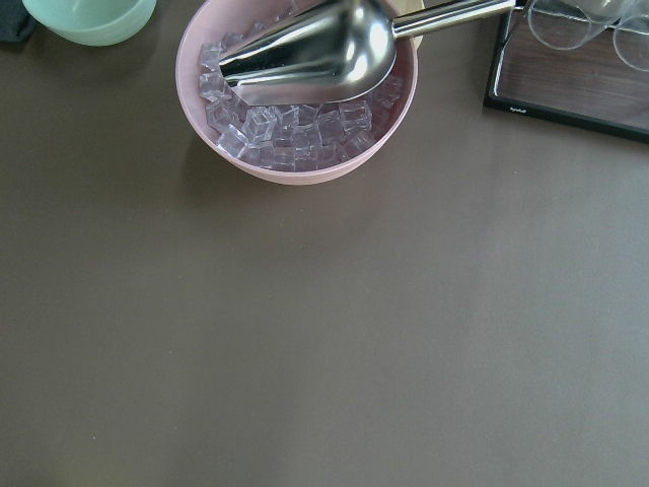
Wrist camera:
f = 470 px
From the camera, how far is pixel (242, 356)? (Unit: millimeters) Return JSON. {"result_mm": 421}
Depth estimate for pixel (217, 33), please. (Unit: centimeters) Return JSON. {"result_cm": 41.8}
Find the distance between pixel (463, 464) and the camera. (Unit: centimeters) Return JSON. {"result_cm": 39.7}
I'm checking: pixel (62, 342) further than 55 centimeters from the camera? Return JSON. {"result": false}
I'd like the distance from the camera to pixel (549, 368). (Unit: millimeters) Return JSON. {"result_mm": 416}
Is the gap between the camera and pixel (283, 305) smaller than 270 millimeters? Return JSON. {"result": false}
